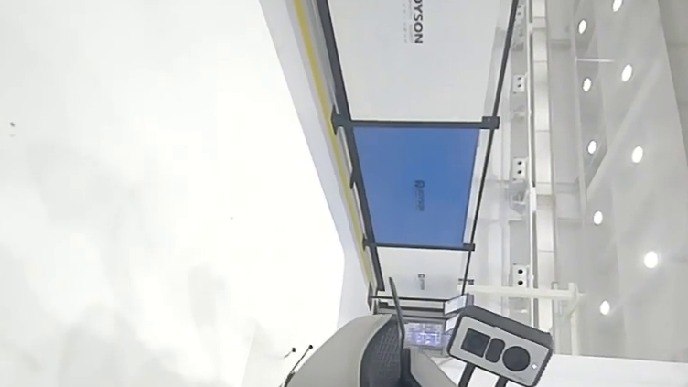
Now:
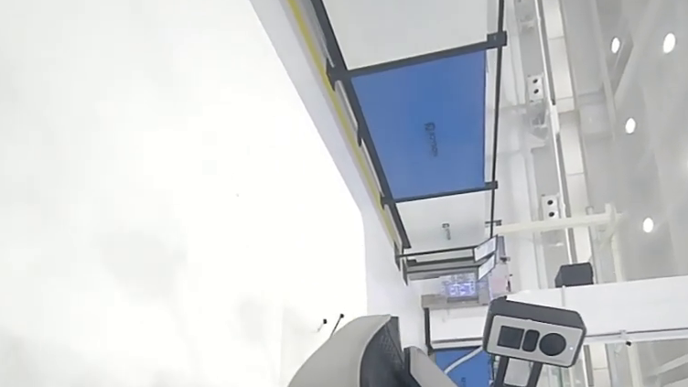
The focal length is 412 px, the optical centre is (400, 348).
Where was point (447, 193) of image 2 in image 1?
[427, 246]
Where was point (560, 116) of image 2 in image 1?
[538, 197]
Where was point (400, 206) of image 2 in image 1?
[380, 250]
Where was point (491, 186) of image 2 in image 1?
[469, 247]
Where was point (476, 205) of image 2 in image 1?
[452, 262]
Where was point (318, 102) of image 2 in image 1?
[319, 141]
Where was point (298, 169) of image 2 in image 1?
[295, 202]
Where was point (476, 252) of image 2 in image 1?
[446, 306]
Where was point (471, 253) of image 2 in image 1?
[441, 306]
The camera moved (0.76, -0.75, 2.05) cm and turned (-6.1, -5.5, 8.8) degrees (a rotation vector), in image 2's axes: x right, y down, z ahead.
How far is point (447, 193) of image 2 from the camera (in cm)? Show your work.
Match in image 1: (427, 246)
Lens distortion: small
Corrected for the turn = (427, 246) rotated by (6.1, 5.5, -8.8) degrees = (448, 191)
Parallax in y = 191 - 193 = -2 px, too small to triangulate
Estimated depth: about 347.8 cm
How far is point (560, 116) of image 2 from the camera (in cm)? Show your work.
Match in image 1: (538, 197)
Lens distortion: small
Corrected for the turn = (538, 197) rotated by (6.1, 5.5, -8.8) degrees = (561, 114)
Parallax in y = 114 - 116 = -2 px, too small to triangulate
Estimated depth: about 522.8 cm
